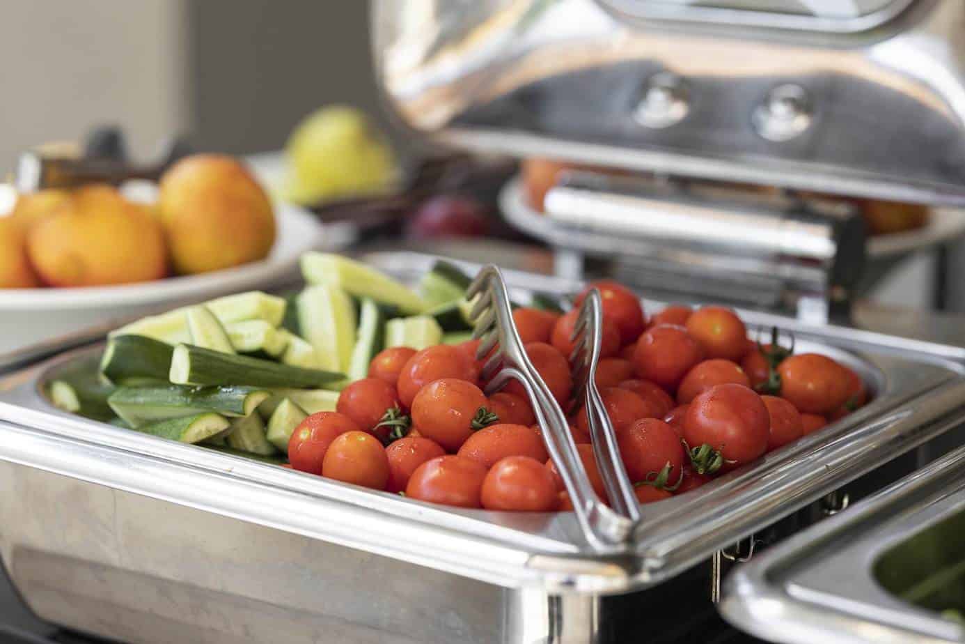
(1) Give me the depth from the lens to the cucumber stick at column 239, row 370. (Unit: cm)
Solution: Approximately 109.6 centimetres.
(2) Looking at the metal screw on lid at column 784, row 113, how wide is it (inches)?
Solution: Approximately 1.3 inches.
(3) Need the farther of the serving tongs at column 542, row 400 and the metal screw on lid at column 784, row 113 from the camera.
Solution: The metal screw on lid.
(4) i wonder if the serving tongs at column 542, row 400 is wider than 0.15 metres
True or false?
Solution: False.
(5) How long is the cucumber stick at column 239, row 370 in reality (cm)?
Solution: Approximately 9.4 centimetres.
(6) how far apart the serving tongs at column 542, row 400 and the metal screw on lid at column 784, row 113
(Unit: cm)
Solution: Approximately 39.4 centimetres.
